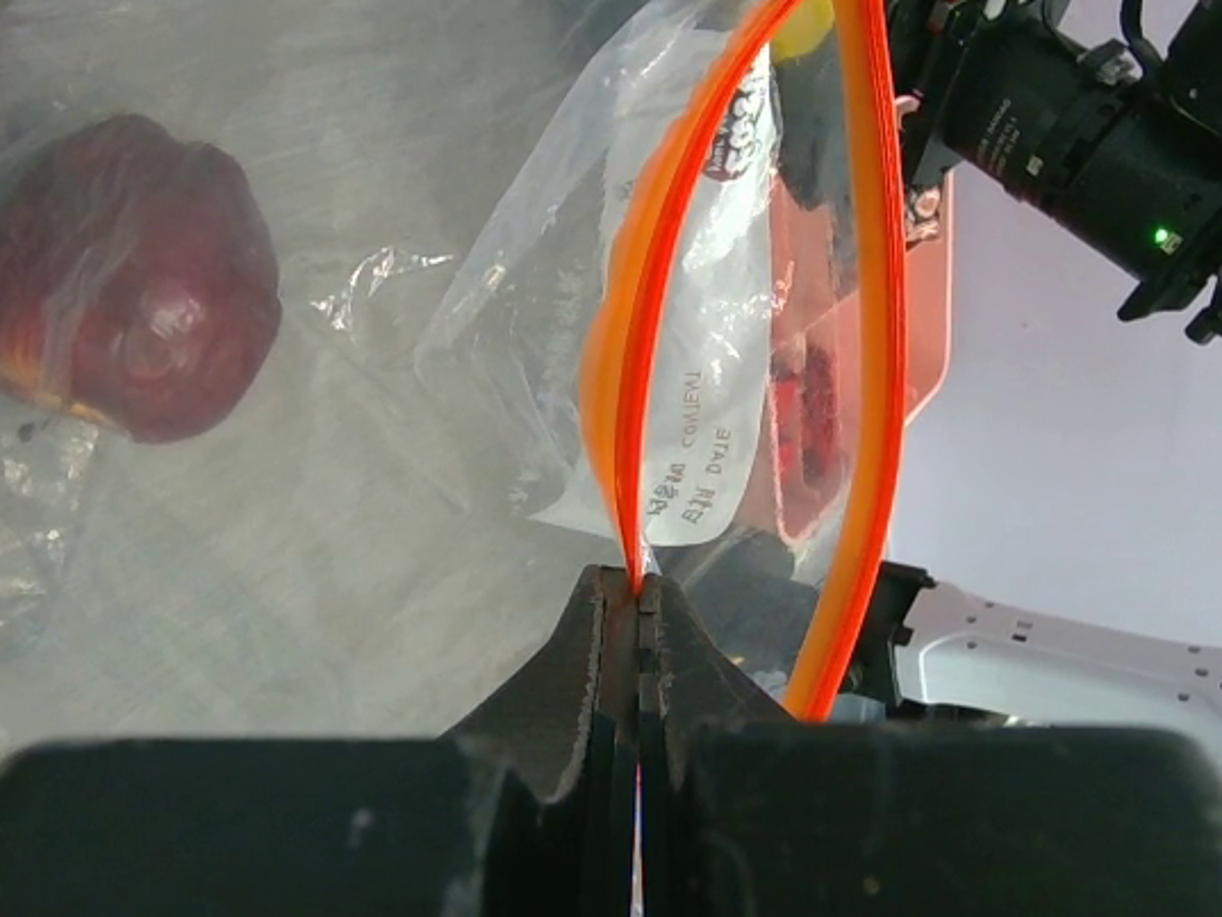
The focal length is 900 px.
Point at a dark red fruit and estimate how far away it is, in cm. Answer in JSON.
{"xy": [124, 276], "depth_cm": 28.2}
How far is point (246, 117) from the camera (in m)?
0.312
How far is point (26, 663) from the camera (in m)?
0.282
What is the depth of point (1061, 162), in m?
0.329
